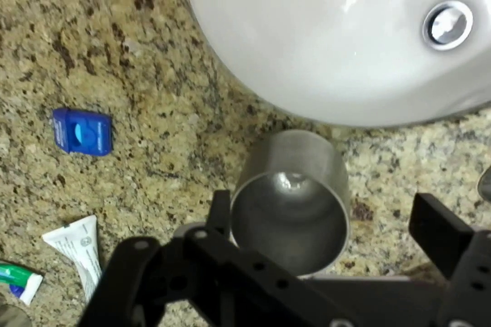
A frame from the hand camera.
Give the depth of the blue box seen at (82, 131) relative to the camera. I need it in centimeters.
Roughly 31.9 cm from the viewpoint.
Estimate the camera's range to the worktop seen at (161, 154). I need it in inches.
The worktop seen at (161, 154) sits about 13.1 in away.
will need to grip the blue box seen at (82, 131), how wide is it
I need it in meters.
Looks like 0.055 m.
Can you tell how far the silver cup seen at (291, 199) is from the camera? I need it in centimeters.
Depth: 30.4 cm.
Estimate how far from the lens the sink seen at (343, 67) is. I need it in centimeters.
Close to 28.4 cm.
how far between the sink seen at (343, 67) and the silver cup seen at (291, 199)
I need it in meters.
Around 0.124 m.
